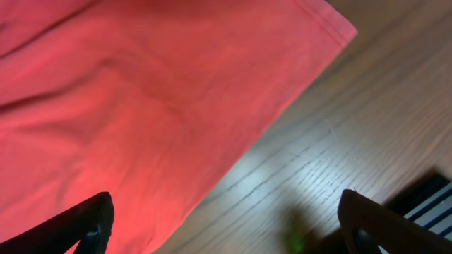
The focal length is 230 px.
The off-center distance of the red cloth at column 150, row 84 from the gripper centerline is 3.2 inches to the left.
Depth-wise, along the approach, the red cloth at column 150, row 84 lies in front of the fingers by 6.9 inches.
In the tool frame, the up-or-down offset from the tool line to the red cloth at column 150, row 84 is 0.3 inches up.
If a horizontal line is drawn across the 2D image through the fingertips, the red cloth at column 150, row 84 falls above it.
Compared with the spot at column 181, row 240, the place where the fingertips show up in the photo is higher.
